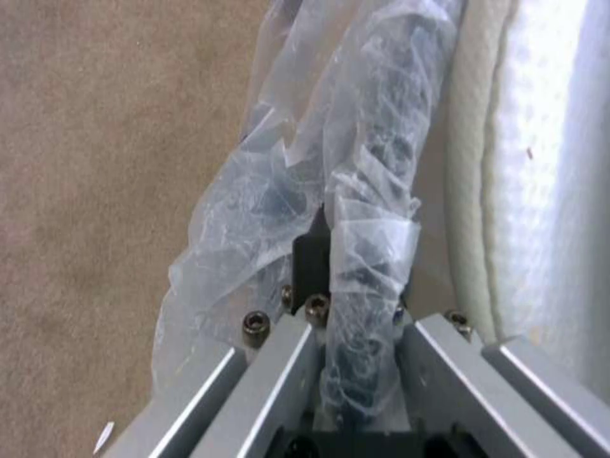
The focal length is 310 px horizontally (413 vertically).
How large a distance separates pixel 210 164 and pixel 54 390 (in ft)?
0.931

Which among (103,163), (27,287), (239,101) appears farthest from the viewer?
(239,101)

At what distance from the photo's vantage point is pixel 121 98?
46.4 centimetres

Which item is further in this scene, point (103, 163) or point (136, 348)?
point (103, 163)

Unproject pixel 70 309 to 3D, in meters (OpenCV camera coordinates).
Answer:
(-0.291, 0.073, 0.380)

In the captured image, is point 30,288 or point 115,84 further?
point 115,84

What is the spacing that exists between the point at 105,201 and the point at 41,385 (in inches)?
7.14

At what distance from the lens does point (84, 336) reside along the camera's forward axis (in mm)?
376

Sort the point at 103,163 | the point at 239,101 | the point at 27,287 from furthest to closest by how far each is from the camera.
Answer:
the point at 239,101
the point at 103,163
the point at 27,287

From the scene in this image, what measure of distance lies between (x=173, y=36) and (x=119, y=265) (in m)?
0.298

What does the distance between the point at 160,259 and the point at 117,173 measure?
116 mm

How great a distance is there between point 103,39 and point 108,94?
3.14 inches

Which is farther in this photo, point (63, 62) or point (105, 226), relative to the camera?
point (63, 62)

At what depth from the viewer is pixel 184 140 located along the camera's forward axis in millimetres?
465

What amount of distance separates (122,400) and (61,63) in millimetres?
385

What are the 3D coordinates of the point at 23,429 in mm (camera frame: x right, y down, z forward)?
(-316, 168, 344)

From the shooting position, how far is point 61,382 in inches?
14.17

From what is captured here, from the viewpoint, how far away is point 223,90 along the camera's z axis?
0.500m

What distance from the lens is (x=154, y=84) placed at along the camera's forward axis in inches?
18.91

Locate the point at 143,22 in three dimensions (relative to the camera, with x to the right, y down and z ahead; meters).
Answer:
(-0.266, -0.259, 0.506)

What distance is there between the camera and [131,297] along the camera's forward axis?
1.298 feet

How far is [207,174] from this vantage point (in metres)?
0.457

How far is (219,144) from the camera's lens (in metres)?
0.474
